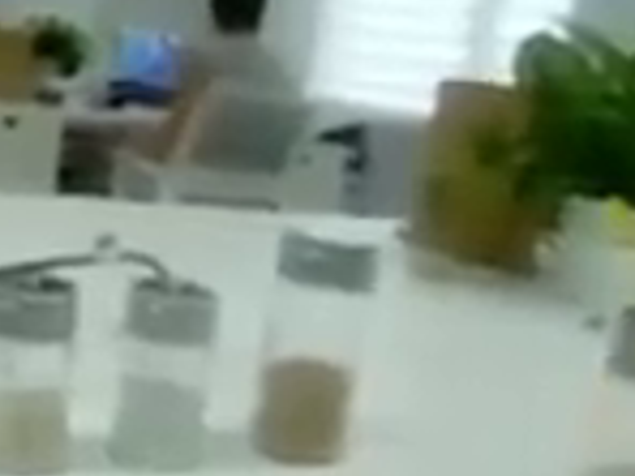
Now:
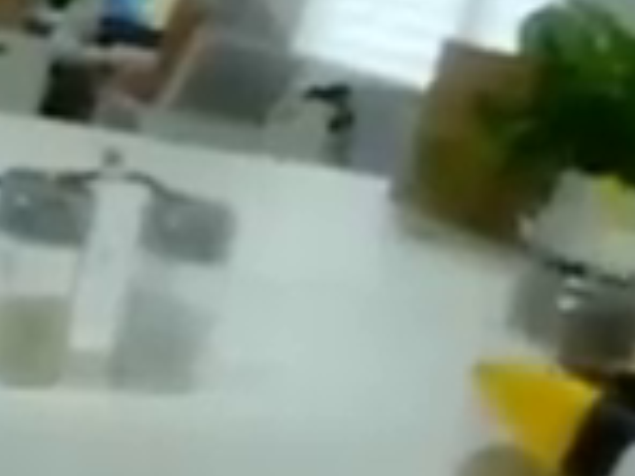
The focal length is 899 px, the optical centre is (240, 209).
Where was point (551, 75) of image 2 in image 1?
[546, 104]
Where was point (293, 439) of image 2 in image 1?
out of view
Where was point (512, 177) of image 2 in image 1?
[521, 208]
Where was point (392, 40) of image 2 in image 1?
[400, 75]
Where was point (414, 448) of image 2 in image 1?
out of view
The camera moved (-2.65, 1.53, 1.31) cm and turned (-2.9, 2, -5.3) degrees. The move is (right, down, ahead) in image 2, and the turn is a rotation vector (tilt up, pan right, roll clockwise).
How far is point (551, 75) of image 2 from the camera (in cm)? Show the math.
In image 1: (546, 104)
Lens distortion: too large to triangulate
Depth by eye ≈ 107.9 cm
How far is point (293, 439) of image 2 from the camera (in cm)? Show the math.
In image 1: out of view, so can't triangulate
Depth by eye ≈ 41.7 cm
